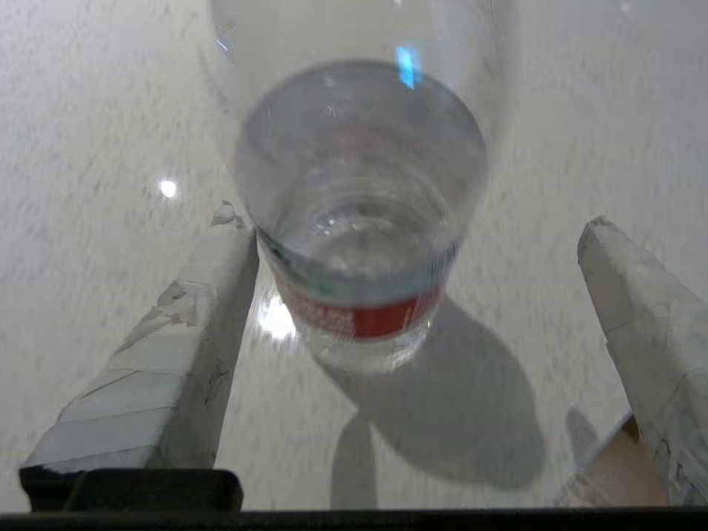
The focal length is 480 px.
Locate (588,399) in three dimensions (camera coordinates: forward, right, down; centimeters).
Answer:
(19.2, 9.8, 5.6)

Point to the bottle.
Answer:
[357,222]

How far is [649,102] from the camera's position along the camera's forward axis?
249mm

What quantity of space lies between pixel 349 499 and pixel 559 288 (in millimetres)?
127

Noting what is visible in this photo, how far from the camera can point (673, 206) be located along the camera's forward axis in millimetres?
227

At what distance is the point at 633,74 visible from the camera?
0.255 metres

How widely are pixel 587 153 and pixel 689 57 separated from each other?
9.7 cm

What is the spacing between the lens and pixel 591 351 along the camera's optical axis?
0.200 metres

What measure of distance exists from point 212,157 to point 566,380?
0.638ft

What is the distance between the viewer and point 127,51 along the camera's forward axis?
0.873 feet

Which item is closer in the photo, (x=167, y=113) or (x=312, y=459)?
(x=312, y=459)

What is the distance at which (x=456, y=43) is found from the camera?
264mm

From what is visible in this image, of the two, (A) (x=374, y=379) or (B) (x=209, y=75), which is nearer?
(A) (x=374, y=379)

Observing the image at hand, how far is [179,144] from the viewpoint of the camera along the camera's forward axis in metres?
0.242

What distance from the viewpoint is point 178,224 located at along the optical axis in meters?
0.225

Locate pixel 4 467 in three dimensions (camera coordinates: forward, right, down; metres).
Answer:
(0.186, -0.132, 0.077)

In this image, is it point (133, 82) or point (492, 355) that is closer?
point (492, 355)

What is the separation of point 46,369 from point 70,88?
148 mm
